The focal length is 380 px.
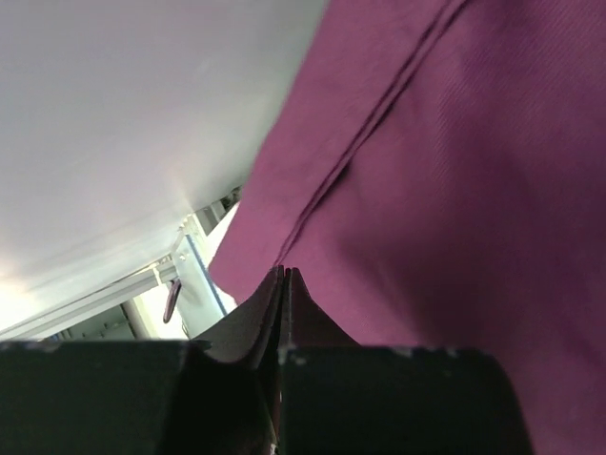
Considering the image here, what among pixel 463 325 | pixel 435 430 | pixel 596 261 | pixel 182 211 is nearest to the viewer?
pixel 435 430

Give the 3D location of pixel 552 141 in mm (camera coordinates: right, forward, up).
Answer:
(50, 75, 17)

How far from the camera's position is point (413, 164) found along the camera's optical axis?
10.7 cm

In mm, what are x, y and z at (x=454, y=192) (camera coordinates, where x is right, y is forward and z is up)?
(39, 98, 9)

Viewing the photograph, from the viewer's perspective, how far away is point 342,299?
16.4cm

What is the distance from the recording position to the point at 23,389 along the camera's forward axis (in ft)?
0.099

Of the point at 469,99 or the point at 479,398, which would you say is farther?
the point at 469,99

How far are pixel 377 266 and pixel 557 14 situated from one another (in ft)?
0.290

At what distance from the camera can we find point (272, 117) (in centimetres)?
20.7

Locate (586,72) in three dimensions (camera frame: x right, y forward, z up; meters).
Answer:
(0.050, 0.066, 0.027)

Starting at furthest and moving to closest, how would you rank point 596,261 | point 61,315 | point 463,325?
point 61,315 > point 463,325 > point 596,261

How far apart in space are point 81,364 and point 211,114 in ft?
0.507

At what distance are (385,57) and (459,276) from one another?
0.211 ft

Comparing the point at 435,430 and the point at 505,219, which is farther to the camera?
the point at 505,219

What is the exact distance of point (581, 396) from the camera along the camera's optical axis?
0.089 m

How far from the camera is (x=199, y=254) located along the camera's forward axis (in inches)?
15.37

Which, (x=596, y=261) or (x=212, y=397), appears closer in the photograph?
(x=212, y=397)

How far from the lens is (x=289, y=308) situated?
0.322 ft

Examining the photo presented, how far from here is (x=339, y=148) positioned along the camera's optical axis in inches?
5.14

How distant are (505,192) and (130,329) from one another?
83.80 inches

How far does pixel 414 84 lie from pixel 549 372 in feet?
0.269

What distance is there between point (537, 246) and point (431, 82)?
1.84 inches

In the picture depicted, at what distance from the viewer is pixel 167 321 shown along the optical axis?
60.9 centimetres
